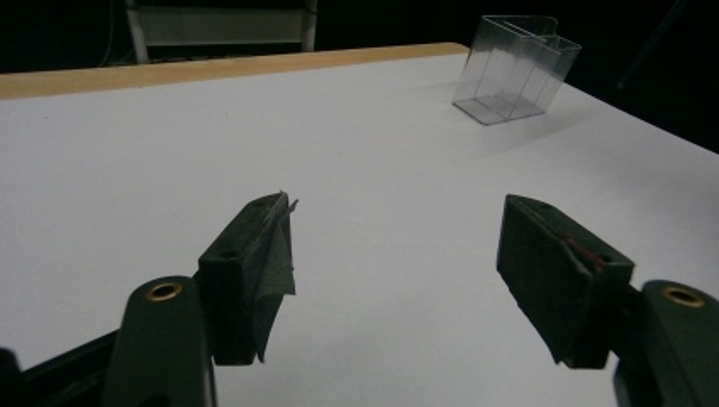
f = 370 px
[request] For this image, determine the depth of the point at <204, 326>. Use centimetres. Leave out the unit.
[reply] 6.0
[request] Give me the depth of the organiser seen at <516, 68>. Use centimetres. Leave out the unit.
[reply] 38.1
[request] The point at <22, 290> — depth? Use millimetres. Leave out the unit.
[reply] 183
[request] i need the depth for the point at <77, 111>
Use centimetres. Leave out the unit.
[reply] 30.6
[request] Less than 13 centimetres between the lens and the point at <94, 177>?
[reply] no
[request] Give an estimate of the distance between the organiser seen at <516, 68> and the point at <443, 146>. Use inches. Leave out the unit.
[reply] 4.5
